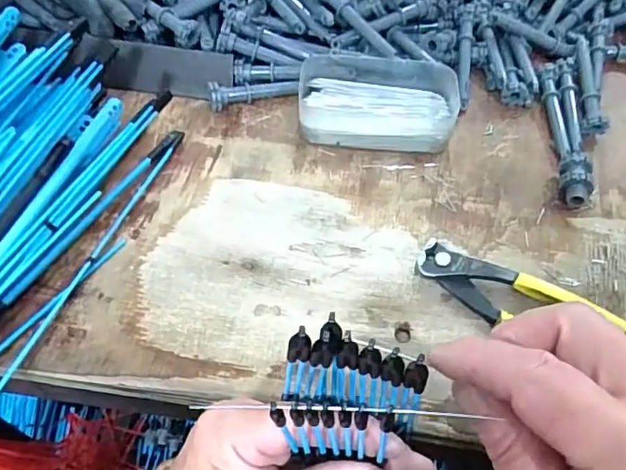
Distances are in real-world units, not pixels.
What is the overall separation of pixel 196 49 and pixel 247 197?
0.142 meters

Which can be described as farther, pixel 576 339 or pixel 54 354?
pixel 54 354

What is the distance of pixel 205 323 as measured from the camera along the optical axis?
1.126ft

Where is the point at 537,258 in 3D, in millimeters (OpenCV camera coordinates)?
(154, 16, 374)

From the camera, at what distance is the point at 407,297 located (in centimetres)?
35.5

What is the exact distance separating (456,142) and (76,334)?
30.2 cm

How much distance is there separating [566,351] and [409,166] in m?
0.268

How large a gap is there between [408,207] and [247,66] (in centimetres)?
17.7

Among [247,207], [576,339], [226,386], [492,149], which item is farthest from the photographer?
[492,149]

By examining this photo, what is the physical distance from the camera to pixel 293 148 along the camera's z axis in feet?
1.404

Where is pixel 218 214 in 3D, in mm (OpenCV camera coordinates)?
(-65, -14, 390)

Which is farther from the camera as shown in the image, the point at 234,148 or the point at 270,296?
the point at 234,148

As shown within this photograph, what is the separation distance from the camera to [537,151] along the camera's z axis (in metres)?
0.435

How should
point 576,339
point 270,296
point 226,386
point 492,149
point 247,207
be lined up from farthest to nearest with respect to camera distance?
1. point 492,149
2. point 247,207
3. point 270,296
4. point 226,386
5. point 576,339

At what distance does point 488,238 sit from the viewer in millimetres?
384

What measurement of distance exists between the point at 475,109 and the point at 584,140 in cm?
9.1

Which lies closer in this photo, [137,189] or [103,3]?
[137,189]

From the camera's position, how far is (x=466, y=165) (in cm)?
42.2

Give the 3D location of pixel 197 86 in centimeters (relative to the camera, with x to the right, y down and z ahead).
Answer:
(-9.2, -11.8, 45.3)

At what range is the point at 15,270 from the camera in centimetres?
33.8

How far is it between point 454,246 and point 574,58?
22.7 centimetres

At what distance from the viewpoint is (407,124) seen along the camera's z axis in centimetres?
42.0

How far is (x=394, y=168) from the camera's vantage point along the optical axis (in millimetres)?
419
